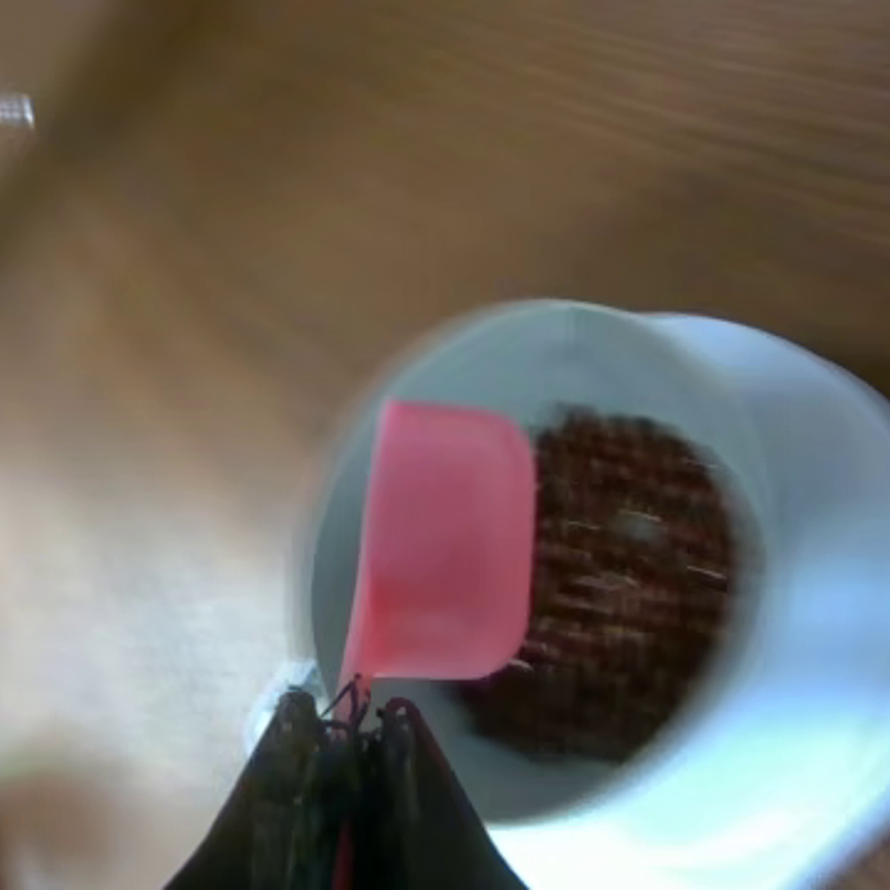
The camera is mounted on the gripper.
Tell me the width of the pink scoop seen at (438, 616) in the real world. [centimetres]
2

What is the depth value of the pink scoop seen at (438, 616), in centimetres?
10

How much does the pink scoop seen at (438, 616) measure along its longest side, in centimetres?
4

